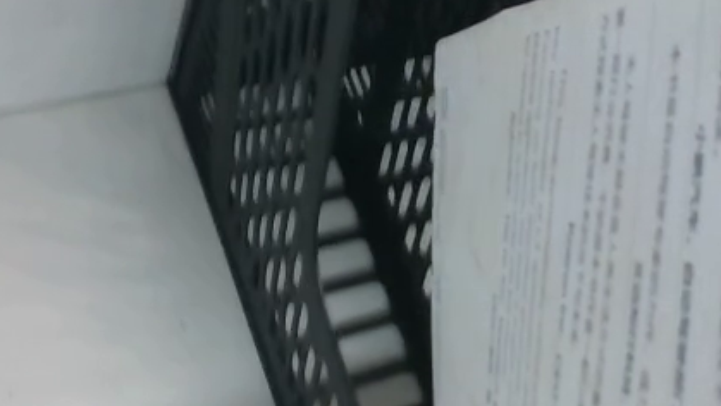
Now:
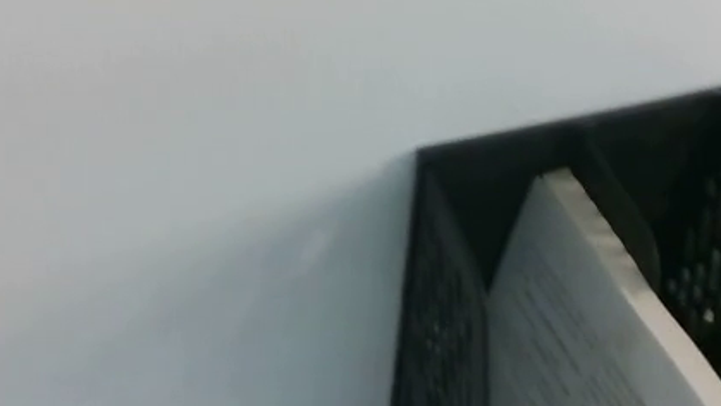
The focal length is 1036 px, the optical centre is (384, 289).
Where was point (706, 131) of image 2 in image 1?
out of view
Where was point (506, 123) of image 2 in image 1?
out of view
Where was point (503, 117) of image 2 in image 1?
out of view
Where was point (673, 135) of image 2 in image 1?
out of view
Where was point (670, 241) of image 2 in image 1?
out of view
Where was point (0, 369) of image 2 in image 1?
out of view
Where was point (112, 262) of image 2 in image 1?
out of view
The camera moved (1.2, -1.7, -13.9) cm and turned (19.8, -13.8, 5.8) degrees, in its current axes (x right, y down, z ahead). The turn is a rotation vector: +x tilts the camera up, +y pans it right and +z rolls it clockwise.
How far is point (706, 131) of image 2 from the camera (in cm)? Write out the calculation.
Match in image 1: out of view, so can't triangulate
Estimated depth ≈ 58.4 cm
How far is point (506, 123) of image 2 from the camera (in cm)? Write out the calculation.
Match in image 1: out of view, so can't triangulate
Estimated depth ≈ 52.9 cm
